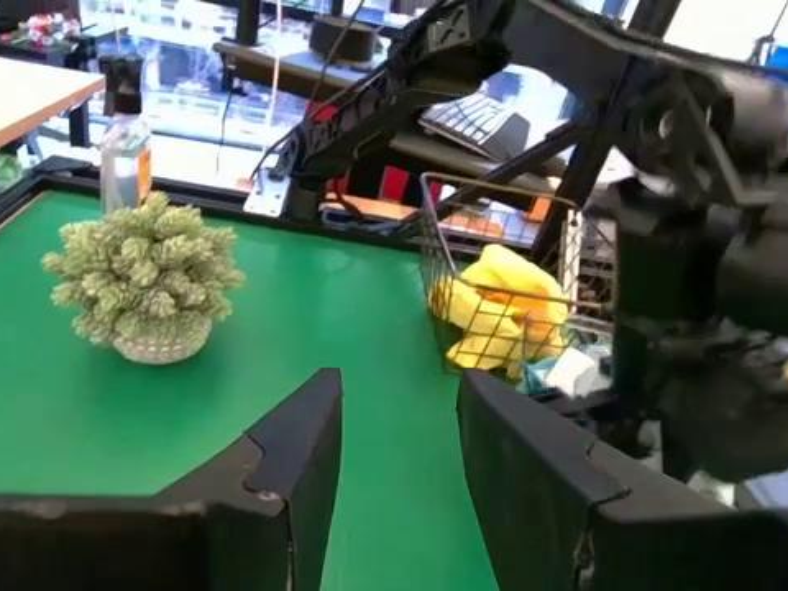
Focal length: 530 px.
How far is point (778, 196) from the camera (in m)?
0.26
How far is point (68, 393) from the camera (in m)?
0.44
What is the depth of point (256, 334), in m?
0.56
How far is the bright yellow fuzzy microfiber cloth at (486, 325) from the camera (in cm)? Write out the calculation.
True size ≈ 13.6 cm
Edge pixels: (446, 356), (552, 278)
Apparent size = sqrt((552 - 446)^2 + (356 - 278)^2) = 132 px
Depth = focal length * true size / apparent size = 530 * 13.6 / 132 = 54.6 cm
